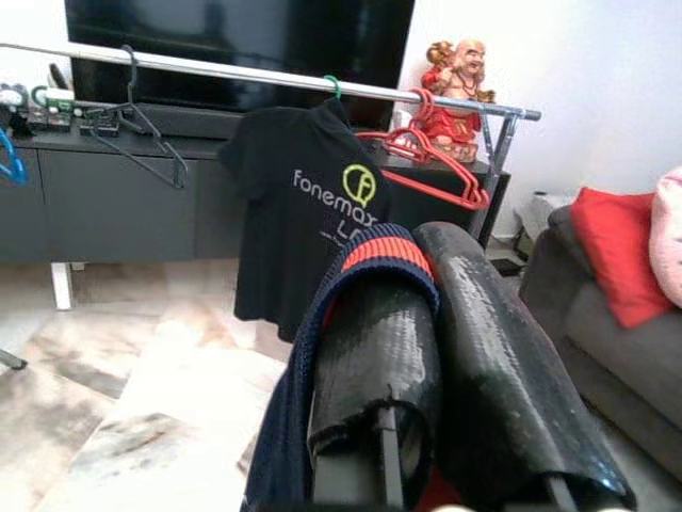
Operator: Which one is deeper in the image, the point at x=342, y=166 or the point at x=94, y=421?
[A] the point at x=342, y=166 [B] the point at x=94, y=421
Robot: B
Operator: Could you estimate how much farther the point at x=94, y=419 is from the camera than the point at x=321, y=209?
[A] 0.159 m [B] 0.083 m [C] 0.303 m
Robot: A
Operator: Tell me the distance between the camera and the point at x=277, y=285.
[A] 2.029 m [B] 1.030 m
Robot: B
Operator: Can you tell how far the point at x=103, y=382 is from the camera?
[A] 1.127 m [B] 0.657 m [C] 0.383 m [D] 1.932 m
Robot: A
Operator: The point at x=103, y=382 is how far from the point at x=137, y=324?
[A] 0.246 m [B] 0.467 m
Robot: A
Operator: Checking: how far is the point at x=94, y=421 from the point at x=94, y=419?
Robot: 0.007 m
Operator: The point at x=277, y=285 is how far from the point at x=342, y=166?
[A] 0.358 m [B] 0.514 m
Robot: A
